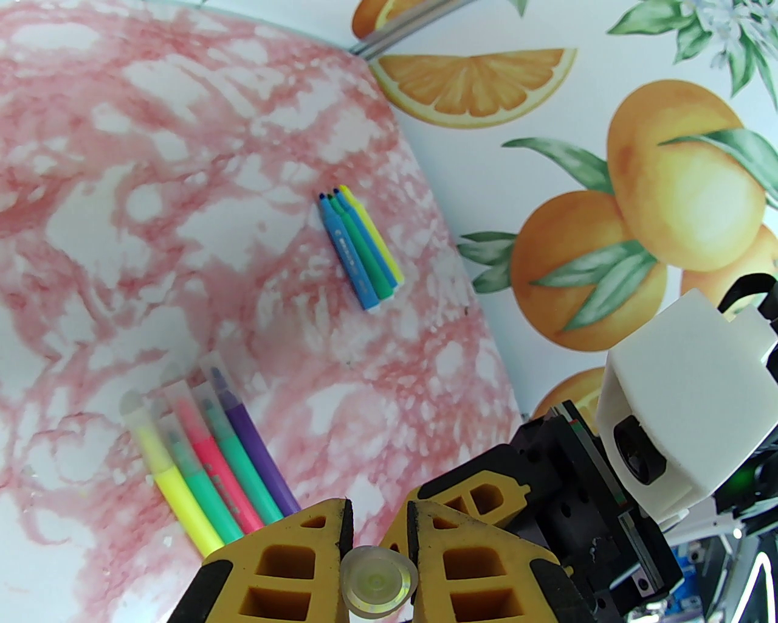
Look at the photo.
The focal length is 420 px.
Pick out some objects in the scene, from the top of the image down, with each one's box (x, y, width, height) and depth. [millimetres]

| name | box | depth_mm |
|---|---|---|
| yellow marker | [339, 185, 66, 100] | 424 |
| blue marker | [319, 193, 60, 117] | 382 |
| green marker | [327, 195, 66, 105] | 401 |
| purple marker | [198, 352, 102, 165] | 233 |
| pink marker | [164, 380, 100, 154] | 207 |
| green marker | [192, 382, 92, 143] | 221 |
| yellow marker | [120, 392, 104, 165] | 183 |
| green marker | [159, 413, 85, 131] | 195 |

